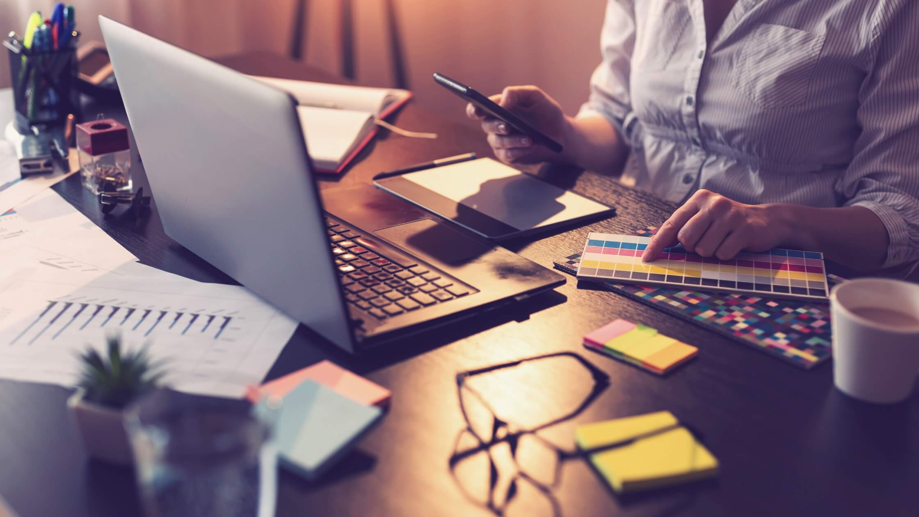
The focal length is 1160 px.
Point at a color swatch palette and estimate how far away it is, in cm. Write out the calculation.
Pixel: (704, 268)
Edge pixels: (581, 257), (825, 280)
Span in pixels = sqrt((825 - 581)^2 + (280 - 257)^2) = 245 px
True span ≈ 22.4 cm
Distance from the camera = focal length * true span / span in pixels = 1160 * 22.4 / 245 = 106.1 cm
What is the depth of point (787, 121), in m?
1.308
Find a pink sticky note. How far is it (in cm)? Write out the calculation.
Pixel: (331, 381)
Edge pixels: (250, 390), (388, 390)
Span in pixels = 388 - 250 = 138 px
True span ≈ 10.4 cm
Distance from the camera = focal length * true span / span in pixels = 1160 * 10.4 / 138 = 87.4 cm
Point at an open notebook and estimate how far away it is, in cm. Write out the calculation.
Pixel: (338, 116)
Edge pixels: (252, 75), (404, 103)
Span in pixels = sqrt((404 - 252)^2 + (103 - 75)^2) = 155 px
True span ≈ 20.0 cm
Distance from the camera = focal length * true span / span in pixels = 1160 * 20.0 / 155 = 149.7 cm
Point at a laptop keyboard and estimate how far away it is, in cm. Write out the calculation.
Pixel: (386, 276)
Edge pixels: (333, 252), (467, 294)
Span in pixels = sqrt((467 - 333)^2 + (294 - 252)^2) = 140 px
True span ≈ 12.2 cm
Distance from the camera = focal length * true span / span in pixels = 1160 * 12.2 / 140 = 101.1 cm
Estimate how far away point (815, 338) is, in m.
0.954
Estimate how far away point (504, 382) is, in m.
0.892
